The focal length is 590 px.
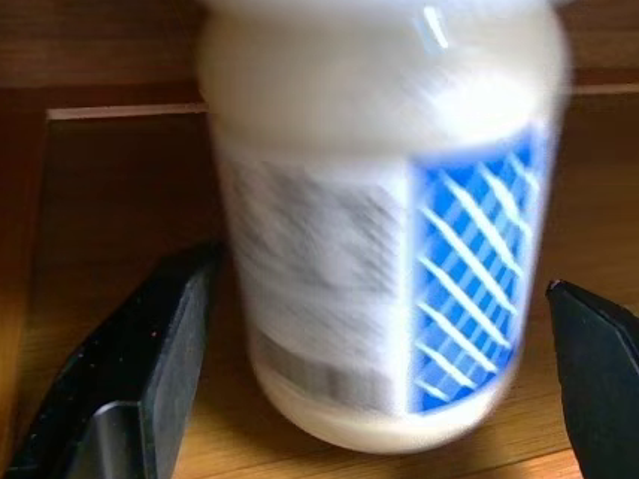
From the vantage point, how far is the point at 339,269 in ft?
0.295

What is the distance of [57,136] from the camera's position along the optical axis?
19.2 centimetres

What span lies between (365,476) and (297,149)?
7.2cm

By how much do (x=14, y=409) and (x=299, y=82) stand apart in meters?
0.094

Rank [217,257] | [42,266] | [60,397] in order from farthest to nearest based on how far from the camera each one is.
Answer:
[42,266]
[217,257]
[60,397]

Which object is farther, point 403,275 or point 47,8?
point 47,8

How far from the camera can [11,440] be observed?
0.391ft

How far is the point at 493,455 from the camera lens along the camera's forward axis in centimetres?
12.4

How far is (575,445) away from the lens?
0.325 ft

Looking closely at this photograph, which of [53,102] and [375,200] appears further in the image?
[53,102]

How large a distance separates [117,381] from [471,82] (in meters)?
0.061

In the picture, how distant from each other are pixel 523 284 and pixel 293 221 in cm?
4.7

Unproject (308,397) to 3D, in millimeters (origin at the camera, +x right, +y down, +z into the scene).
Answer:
(-2, 29, 109)

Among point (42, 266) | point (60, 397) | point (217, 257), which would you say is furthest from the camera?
point (42, 266)

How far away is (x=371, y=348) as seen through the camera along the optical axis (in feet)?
0.323

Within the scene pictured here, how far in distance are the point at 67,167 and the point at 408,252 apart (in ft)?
0.440

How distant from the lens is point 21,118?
0.639 feet

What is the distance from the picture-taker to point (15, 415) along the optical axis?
0.405ft

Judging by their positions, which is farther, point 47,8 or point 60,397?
point 47,8

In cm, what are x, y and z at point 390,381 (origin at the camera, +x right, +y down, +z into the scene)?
(1.2, 2.5, 10.2)

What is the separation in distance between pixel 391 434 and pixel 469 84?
64 mm

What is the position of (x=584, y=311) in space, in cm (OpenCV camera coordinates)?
(4.5, 1.2, 9.7)

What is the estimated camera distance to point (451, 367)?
0.338 ft
